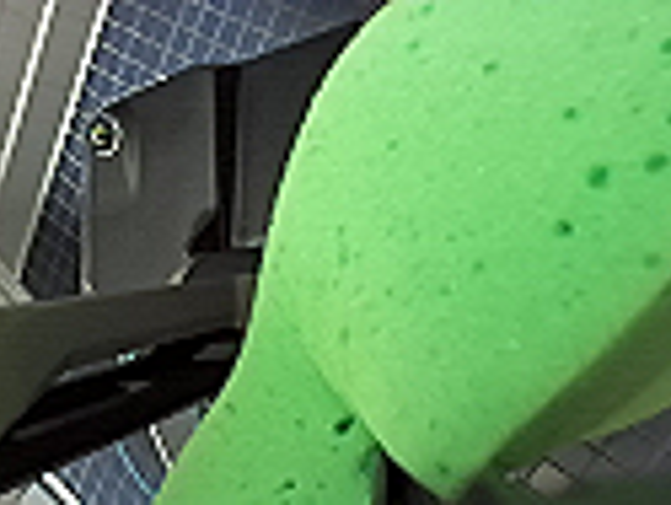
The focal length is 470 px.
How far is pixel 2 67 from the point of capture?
983 millimetres

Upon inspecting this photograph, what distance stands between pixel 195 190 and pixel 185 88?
137 mm

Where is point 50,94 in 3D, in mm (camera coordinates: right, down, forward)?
(-661, -369, 1089)

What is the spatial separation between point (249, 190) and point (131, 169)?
0.585ft

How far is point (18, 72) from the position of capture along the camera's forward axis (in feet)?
3.328

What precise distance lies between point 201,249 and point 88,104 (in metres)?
0.776

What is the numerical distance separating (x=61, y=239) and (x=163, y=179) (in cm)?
70.5

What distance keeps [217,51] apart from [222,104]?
41.5 centimetres

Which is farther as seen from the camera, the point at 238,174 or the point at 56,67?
the point at 56,67

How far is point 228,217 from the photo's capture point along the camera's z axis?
56.6cm

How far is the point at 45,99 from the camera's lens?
108.4 centimetres

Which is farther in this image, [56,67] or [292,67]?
[56,67]

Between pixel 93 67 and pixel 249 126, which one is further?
pixel 93 67

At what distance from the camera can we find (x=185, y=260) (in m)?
0.557

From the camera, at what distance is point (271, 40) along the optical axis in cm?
87.8

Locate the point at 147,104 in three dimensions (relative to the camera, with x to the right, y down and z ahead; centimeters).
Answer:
(-24.9, -19.6, 62.2)

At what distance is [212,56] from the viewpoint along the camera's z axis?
93.8 centimetres

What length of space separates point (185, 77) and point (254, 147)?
0.130 metres

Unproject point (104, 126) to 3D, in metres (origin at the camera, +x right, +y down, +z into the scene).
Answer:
(-0.316, -0.173, 0.642)

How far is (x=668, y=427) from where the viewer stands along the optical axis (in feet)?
1.973

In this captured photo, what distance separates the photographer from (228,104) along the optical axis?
0.597 meters
